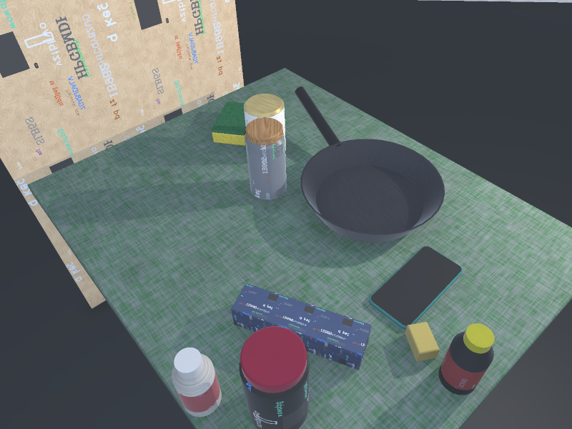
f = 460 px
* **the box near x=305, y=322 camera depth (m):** 0.600
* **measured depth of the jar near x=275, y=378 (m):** 0.452
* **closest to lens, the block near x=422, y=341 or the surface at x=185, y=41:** block near x=422, y=341
